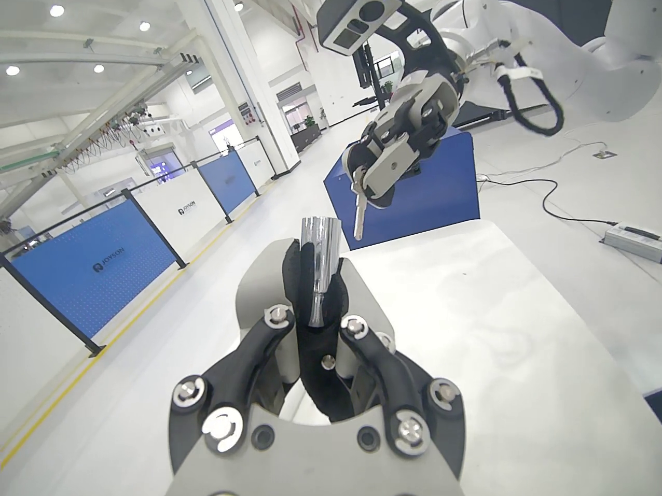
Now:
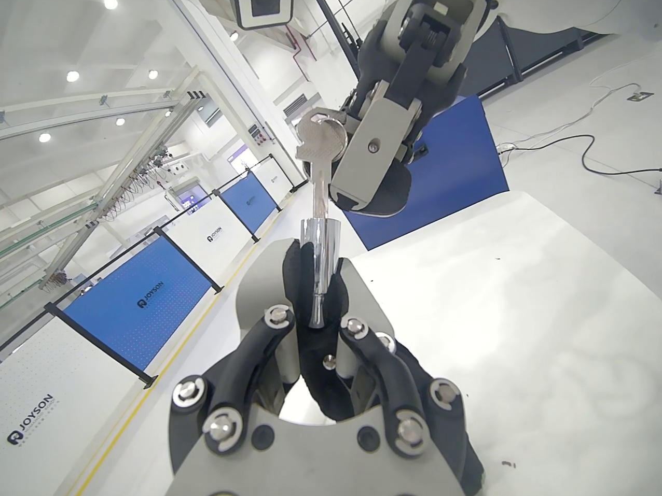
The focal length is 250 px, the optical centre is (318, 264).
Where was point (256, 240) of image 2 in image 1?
[229, 221]
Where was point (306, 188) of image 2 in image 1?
[288, 178]
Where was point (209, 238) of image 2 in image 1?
[180, 211]
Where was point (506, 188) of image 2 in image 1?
[478, 216]
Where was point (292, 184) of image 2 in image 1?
[275, 172]
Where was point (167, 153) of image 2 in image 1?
[146, 112]
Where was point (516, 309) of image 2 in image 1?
[475, 317]
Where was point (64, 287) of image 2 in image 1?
[6, 237]
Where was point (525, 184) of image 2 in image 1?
[493, 214]
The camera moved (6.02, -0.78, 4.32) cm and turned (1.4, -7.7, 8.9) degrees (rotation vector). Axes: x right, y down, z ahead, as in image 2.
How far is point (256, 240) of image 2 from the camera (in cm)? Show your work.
Same point in image 1: (229, 221)
Lens distortion: small
With the camera's turn undone = (229, 221) rotated by (-1.4, 7.7, -8.9) degrees = (261, 240)
Parallax in x = 261 - 256 = 5 px, too small to triangulate
Depth by eye: about 480.1 cm
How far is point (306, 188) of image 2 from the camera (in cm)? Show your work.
Same point in image 1: (288, 178)
Lens distortion: small
With the camera's turn undone = (288, 178) rotated by (-1.4, 7.7, -8.9) degrees = (309, 189)
Parallax in x = 309 - 306 = 3 px, too small to triangulate
Depth by eye: about 596.6 cm
